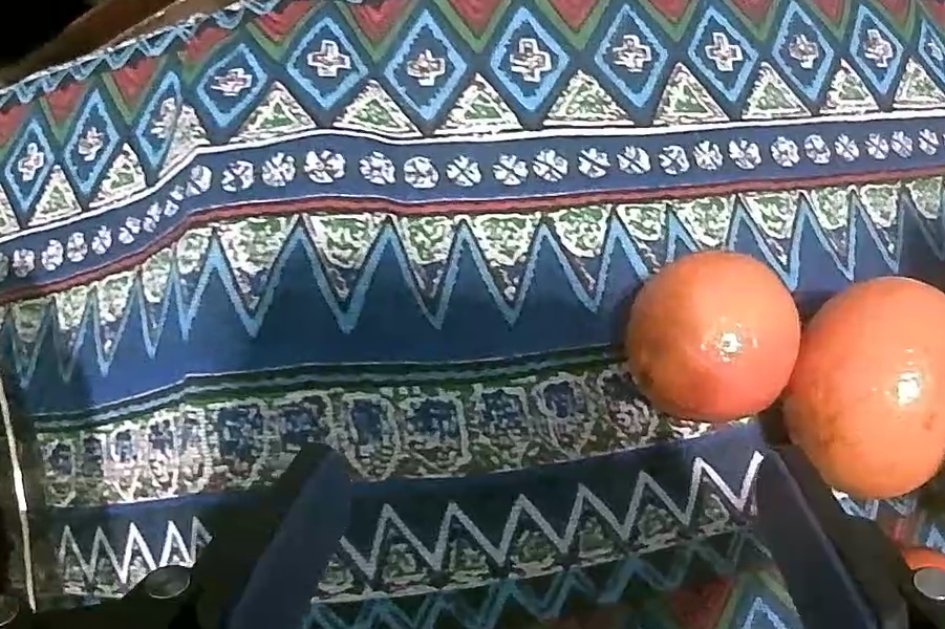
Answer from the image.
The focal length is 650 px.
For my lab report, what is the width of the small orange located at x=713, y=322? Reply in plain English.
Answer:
The real-world width of the small orange located at x=713, y=322 is close to 1.7 inches.
